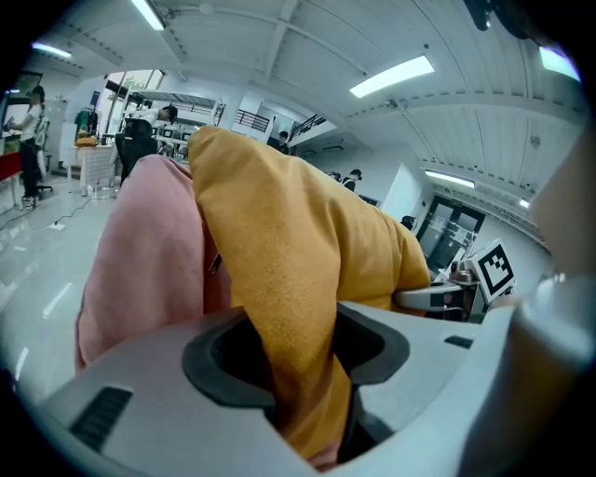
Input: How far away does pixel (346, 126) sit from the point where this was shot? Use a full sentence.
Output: Pixel (346, 126) lies at roughly 273 centimeters from the camera.
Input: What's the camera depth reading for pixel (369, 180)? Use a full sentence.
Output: The z-distance from the camera to pixel (369, 180) is 332 centimeters.
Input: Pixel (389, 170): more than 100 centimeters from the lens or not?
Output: Yep.
